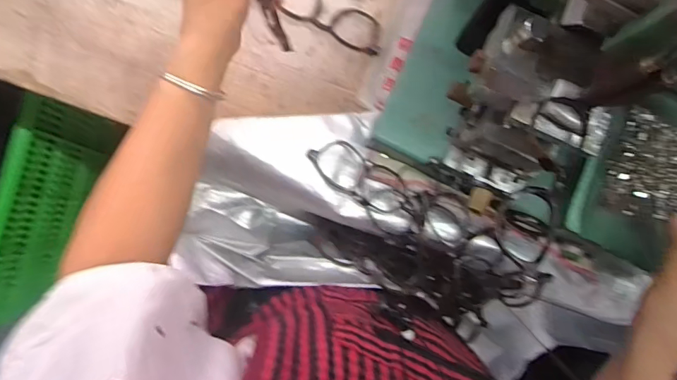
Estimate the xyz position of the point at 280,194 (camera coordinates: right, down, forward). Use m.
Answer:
(-0.069, 0.005, 0.541)

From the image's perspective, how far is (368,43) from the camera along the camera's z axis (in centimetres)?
56.1

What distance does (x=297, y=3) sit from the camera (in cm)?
55.7

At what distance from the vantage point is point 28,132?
977mm

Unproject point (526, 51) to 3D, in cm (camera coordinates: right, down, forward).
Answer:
(14.9, -11.0, 34.1)

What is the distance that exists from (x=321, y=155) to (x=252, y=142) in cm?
7.9

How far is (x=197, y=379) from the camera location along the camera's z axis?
27.2 centimetres

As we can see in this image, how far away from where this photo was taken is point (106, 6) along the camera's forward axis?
1.775ft

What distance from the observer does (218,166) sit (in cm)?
52.1

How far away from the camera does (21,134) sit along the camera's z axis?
3.162 feet

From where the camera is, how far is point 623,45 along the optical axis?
29.2 centimetres

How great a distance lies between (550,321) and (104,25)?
0.889 metres

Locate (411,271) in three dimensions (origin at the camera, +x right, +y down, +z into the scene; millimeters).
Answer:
(83, 92, 500)

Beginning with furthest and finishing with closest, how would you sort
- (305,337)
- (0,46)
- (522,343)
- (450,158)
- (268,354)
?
(522,343)
(0,46)
(450,158)
(305,337)
(268,354)

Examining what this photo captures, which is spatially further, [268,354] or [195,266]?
[195,266]

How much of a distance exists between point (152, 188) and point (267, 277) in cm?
17.3

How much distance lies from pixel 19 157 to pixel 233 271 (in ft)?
2.376

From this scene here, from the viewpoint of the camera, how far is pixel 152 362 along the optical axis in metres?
0.250

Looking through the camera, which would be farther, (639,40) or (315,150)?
(315,150)

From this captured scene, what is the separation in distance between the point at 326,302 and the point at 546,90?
0.283m

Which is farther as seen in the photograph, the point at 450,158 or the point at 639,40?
the point at 450,158

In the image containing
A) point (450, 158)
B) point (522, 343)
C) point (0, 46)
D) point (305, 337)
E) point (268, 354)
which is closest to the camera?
point (268, 354)

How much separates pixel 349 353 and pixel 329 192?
0.764 feet
